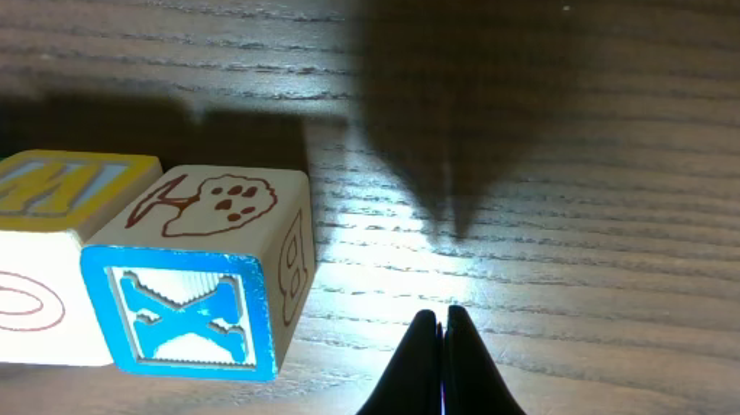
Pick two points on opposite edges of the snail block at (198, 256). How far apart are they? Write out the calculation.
Real span ≈ 4.0 cm
Edges: (198, 167), (198, 376)
Span in pixels = 376 − 167 = 209 px
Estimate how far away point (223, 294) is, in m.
0.077
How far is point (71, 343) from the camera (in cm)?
8.2
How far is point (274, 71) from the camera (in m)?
0.091
